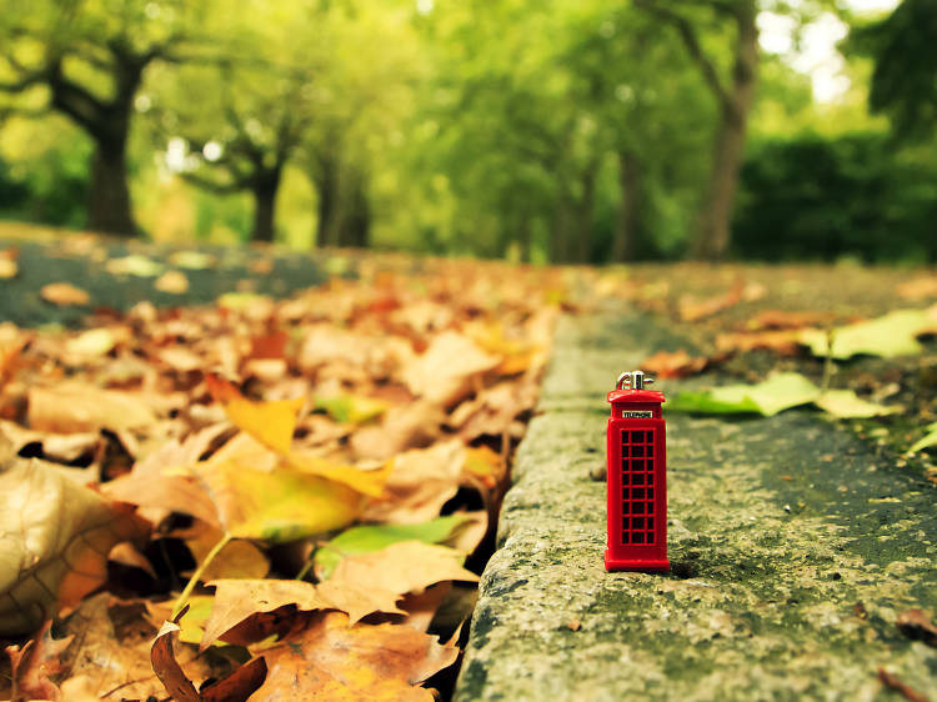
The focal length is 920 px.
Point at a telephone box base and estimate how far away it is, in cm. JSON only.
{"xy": [635, 565], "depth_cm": 25.4}
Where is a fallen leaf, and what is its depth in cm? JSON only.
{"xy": [352, 662], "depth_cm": 25.3}
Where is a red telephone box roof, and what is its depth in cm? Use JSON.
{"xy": [636, 396], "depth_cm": 25.4}
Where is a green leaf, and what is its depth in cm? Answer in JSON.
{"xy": [382, 540], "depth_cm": 32.1}
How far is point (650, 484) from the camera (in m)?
0.256
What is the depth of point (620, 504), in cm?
25.2
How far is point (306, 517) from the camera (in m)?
0.325
